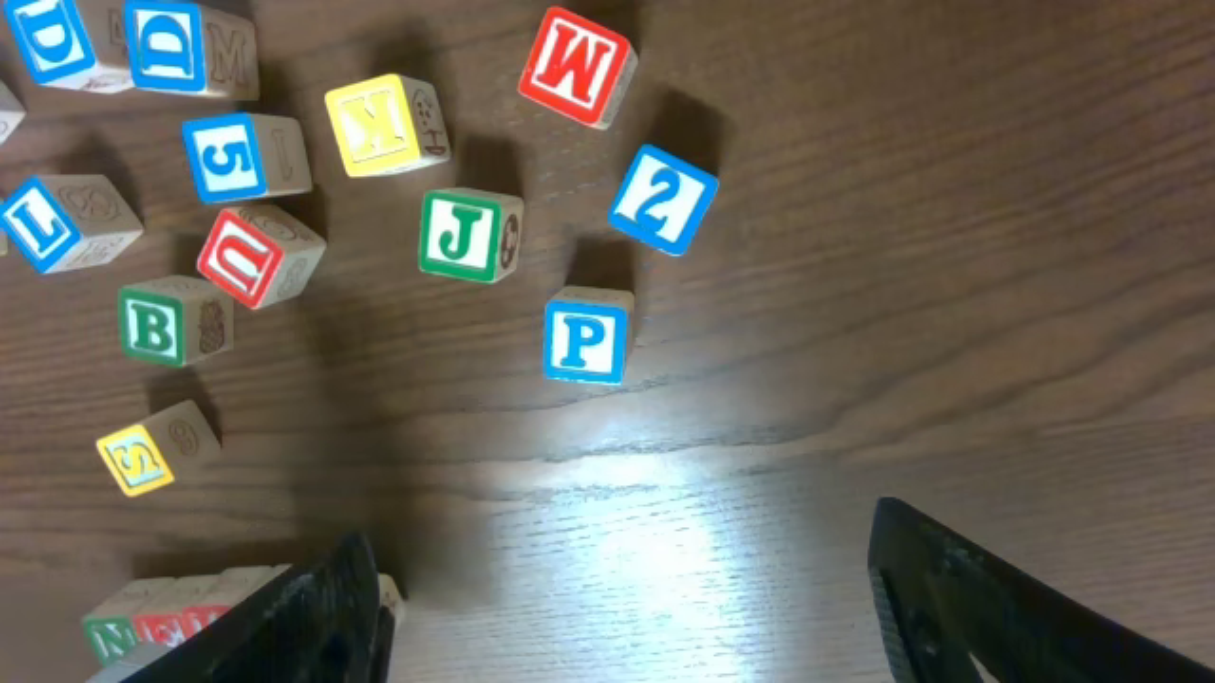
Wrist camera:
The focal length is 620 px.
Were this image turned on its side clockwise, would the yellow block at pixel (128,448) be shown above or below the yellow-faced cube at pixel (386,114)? above
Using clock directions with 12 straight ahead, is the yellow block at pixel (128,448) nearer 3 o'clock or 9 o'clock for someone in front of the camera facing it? 3 o'clock
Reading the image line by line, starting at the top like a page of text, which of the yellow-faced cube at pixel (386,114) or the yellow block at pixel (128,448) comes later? the yellow block
